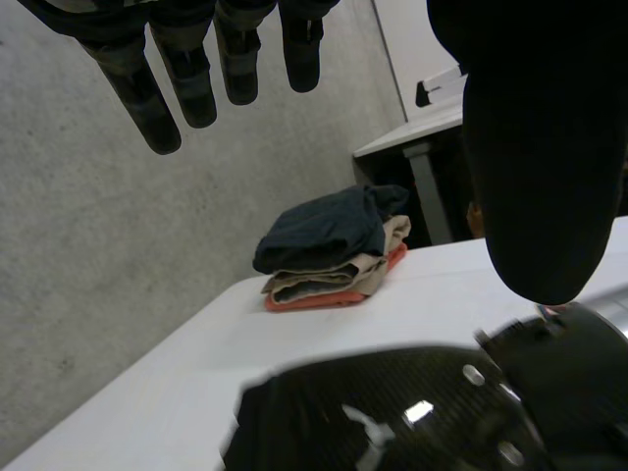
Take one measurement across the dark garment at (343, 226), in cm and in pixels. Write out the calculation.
Actual span ≈ 23.5 cm
Opposite edges: (258, 245), (389, 216)
Span in the image = √((389 - 258)² + (245 - 216)²) = 134 px
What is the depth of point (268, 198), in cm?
117.7
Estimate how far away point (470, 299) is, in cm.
51.5
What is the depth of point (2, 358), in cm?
56.1
